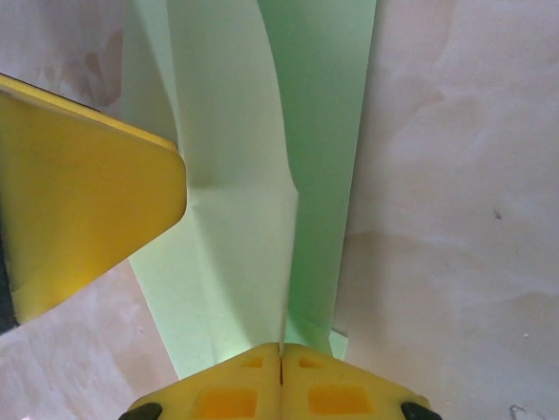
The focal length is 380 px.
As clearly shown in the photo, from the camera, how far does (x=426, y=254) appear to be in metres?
0.079

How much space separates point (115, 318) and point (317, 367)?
0.105 m

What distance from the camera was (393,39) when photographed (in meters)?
0.080

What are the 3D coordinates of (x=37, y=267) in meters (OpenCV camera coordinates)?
(-0.037, 0.009, 0.057)

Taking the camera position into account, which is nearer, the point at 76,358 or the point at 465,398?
the point at 465,398

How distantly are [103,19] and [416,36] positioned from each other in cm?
11.9

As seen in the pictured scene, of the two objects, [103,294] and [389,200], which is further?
[103,294]

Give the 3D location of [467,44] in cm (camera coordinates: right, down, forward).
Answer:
(3.6, -3.1, 7.2)

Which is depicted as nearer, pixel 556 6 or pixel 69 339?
pixel 556 6

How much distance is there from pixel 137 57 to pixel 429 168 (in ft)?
0.347

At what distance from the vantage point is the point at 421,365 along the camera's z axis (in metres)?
0.081

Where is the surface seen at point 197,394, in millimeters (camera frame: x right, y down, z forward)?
(-15, 34, 67)

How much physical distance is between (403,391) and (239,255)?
56mm

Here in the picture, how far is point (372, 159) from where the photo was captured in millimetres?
84

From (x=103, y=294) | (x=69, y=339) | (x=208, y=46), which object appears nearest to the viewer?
(x=208, y=46)

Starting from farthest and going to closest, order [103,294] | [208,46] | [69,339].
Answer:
1. [69,339]
2. [103,294]
3. [208,46]

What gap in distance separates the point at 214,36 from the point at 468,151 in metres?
0.076

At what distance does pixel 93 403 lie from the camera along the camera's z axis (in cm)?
16.6

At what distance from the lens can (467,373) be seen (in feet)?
0.246

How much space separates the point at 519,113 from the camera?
68 millimetres

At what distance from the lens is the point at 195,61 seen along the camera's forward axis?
0.371 feet

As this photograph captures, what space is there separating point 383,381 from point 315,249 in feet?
0.113

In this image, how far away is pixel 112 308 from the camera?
152 millimetres
